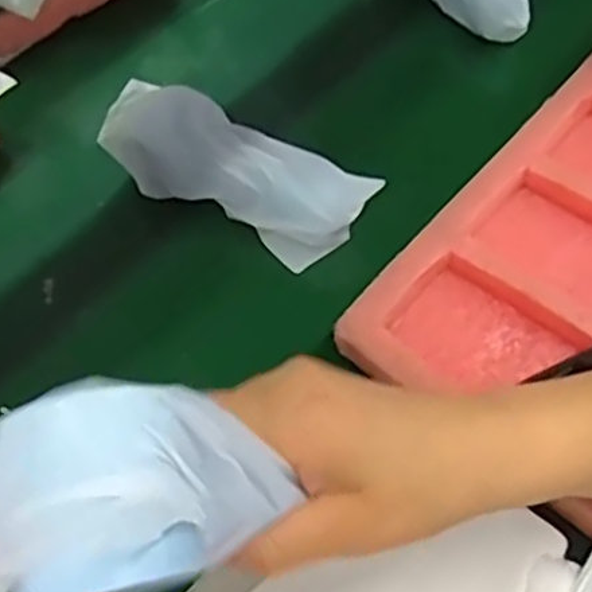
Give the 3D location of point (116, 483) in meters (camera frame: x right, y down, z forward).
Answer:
(-0.047, 0.049, 0.213)

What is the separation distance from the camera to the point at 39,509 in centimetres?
20.8

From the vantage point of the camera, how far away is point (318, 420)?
28.4 centimetres

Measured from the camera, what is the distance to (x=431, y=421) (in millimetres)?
296

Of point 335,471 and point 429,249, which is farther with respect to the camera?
point 429,249

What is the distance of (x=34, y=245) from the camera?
571 millimetres

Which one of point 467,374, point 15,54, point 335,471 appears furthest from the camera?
point 15,54

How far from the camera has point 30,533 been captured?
0.206 m

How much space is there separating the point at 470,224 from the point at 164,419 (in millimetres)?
316

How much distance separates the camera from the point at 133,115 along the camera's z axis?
0.546 meters

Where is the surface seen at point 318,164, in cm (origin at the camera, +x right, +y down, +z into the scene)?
(1.4, -8.3, 52.5)

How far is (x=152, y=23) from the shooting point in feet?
2.425

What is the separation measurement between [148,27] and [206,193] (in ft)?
0.911

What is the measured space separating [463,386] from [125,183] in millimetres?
273

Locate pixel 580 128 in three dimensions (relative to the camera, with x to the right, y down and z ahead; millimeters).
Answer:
(187, -110, 559)

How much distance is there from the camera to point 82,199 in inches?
23.01

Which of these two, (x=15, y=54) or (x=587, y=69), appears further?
(x=15, y=54)

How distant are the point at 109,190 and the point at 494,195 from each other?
0.262 metres

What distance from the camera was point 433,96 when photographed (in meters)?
0.687

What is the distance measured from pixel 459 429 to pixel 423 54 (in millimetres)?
465

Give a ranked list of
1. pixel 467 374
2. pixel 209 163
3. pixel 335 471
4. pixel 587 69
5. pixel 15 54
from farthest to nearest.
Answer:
pixel 15 54 → pixel 587 69 → pixel 209 163 → pixel 467 374 → pixel 335 471

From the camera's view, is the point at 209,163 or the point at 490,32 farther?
the point at 490,32
